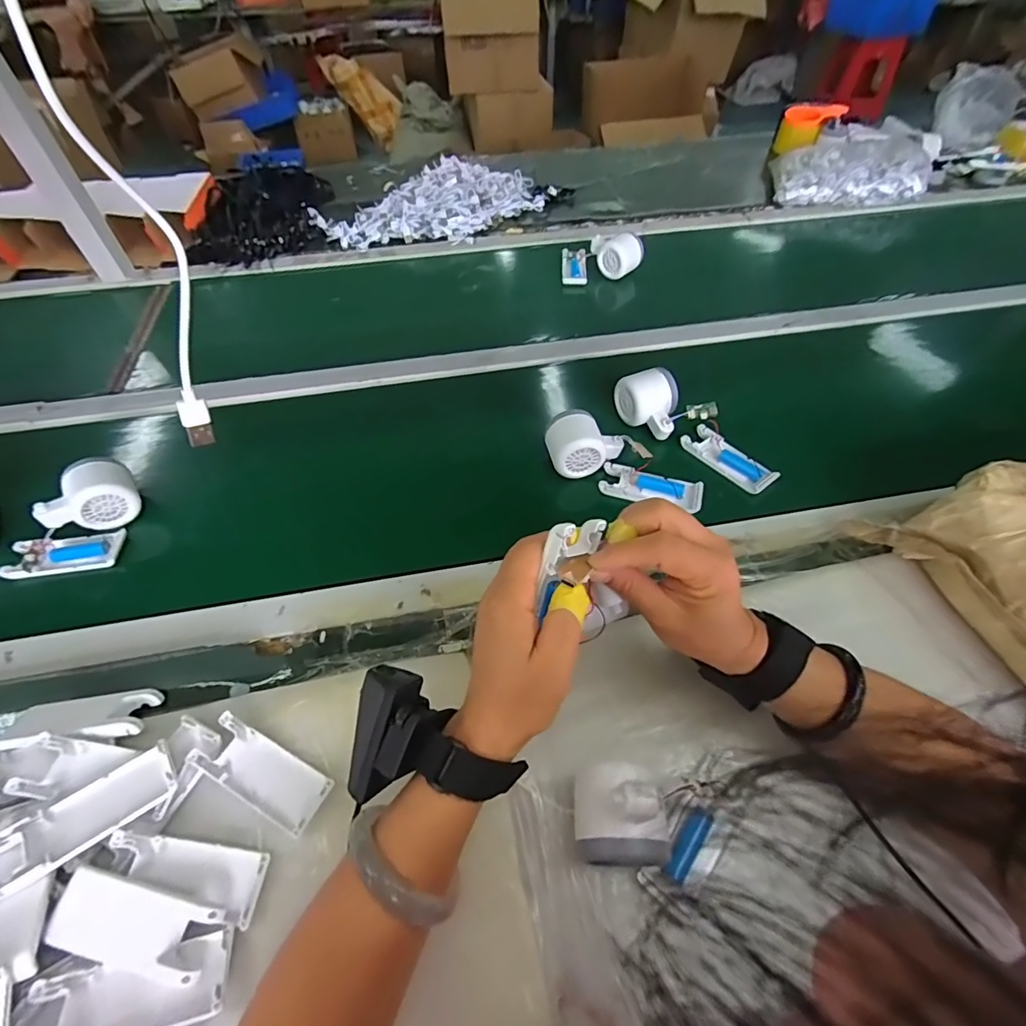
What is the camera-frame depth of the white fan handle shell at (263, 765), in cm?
35.4
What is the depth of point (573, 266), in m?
0.828
